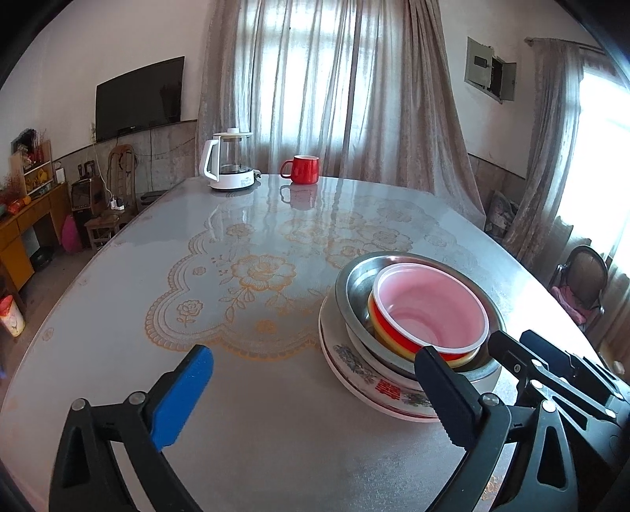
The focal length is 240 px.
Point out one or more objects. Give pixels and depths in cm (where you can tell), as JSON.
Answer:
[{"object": "round table", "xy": [197, 244], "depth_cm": 37.8}, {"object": "yellow bowl", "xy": [374, 315], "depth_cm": 18.7}, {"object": "glass kettle", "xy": [228, 162]}, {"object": "red mug", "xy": [301, 169], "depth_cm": 70.2}, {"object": "steel bowl", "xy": [354, 284], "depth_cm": 22.7}, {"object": "pink-lined red bowl", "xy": [429, 311], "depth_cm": 24.0}]

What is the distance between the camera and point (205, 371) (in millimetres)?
99

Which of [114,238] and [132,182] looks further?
[132,182]

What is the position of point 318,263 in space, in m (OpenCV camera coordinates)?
(0.009, -0.018, 0.365)

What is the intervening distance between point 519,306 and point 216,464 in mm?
500

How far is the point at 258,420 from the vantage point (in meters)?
0.167

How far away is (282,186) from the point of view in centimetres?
68.8

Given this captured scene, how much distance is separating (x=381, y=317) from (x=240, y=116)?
1905 mm

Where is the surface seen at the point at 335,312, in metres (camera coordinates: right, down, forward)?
(0.021, 0.034, 0.222)

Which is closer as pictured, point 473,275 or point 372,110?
point 473,275

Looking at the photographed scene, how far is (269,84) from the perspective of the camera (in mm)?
1352

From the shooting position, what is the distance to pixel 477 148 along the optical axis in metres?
1.834

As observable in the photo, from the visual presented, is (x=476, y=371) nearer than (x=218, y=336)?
Yes

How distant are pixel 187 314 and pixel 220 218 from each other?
27.8cm

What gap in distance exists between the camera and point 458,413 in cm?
6.3

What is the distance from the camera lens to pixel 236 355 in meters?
0.218

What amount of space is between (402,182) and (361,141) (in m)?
0.461

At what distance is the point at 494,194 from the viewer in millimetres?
2011
